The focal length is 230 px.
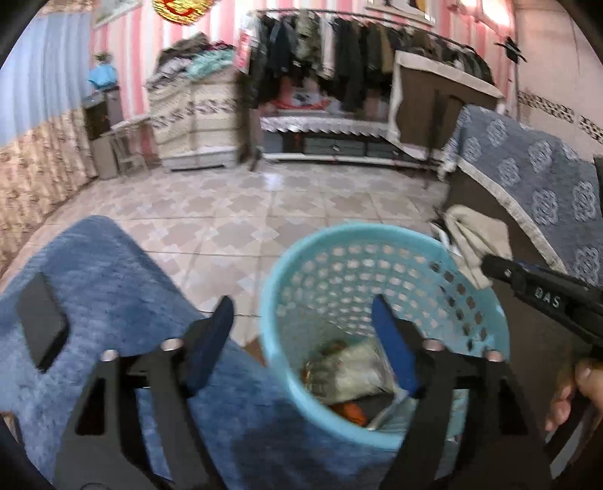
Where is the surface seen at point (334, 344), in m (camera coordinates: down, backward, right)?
(0.179, -0.368, 0.057)

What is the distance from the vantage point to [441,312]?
0.263 meters

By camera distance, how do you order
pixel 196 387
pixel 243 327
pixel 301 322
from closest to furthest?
pixel 196 387, pixel 301 322, pixel 243 327

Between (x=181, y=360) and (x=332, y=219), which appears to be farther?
(x=332, y=219)

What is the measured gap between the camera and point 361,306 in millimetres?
346

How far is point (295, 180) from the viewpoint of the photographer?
159.6 cm

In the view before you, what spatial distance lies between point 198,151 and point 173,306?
1.807 meters

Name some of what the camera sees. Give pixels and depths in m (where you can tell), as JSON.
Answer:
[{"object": "black phone", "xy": [41, 320]}, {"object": "blue rug-covered seat", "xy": [112, 271], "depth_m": 0.203}, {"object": "light blue perforated basket", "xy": [381, 241], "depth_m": 0.286}]

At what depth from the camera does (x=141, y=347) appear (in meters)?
0.144

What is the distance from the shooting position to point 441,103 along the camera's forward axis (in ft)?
4.263

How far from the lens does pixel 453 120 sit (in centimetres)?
137.5

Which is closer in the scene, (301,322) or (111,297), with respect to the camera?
(111,297)

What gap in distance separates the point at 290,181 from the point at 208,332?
5.182 ft

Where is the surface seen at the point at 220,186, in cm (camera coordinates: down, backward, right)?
(-36.9, -152.2, -56.2)

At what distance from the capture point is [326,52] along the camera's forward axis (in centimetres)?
122.1

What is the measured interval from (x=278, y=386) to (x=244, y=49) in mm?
1832

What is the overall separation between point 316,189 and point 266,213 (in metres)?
0.433

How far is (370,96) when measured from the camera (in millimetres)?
1758
